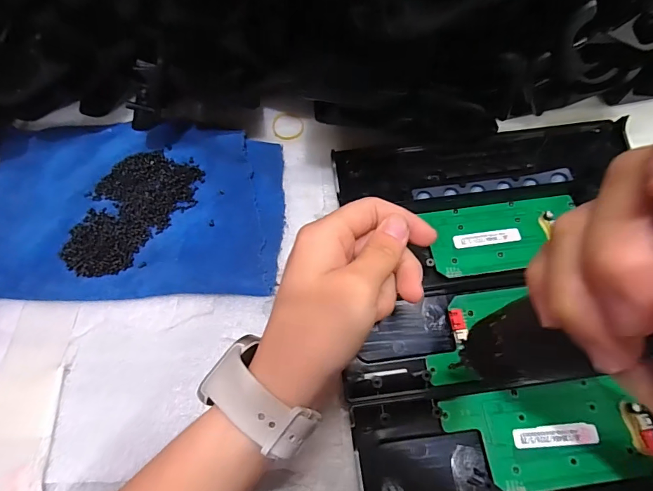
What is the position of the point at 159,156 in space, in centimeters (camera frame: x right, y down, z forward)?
(-14.3, -7.7, 33.8)

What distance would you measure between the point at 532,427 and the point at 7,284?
37.2 cm

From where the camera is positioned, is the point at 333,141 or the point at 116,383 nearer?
the point at 116,383

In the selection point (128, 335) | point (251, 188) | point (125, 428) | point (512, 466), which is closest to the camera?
point (512, 466)

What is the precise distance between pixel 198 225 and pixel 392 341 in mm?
173

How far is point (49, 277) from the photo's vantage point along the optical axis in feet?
0.962

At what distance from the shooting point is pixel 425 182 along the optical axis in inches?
12.87

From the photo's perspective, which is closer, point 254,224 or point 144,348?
point 144,348

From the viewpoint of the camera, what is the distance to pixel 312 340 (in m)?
0.178

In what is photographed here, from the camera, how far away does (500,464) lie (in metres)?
0.229

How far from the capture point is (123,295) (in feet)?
0.941

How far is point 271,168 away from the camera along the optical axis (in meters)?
0.332

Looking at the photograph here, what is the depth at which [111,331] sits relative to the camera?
28.2cm

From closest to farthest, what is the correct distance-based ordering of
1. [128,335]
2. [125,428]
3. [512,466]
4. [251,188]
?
[512,466] → [125,428] → [128,335] → [251,188]

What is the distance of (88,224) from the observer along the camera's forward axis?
31.2cm

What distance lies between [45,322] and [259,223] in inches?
6.54

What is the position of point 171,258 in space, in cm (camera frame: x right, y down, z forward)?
(-11.7, 1.0, 29.9)

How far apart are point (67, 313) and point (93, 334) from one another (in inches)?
1.05

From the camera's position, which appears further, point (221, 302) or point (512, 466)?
point (221, 302)

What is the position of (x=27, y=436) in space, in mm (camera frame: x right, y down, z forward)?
(-186, 119, 248)

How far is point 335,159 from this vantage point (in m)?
0.324

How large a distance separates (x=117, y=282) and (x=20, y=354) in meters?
0.076

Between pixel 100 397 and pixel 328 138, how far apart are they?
0.263 metres
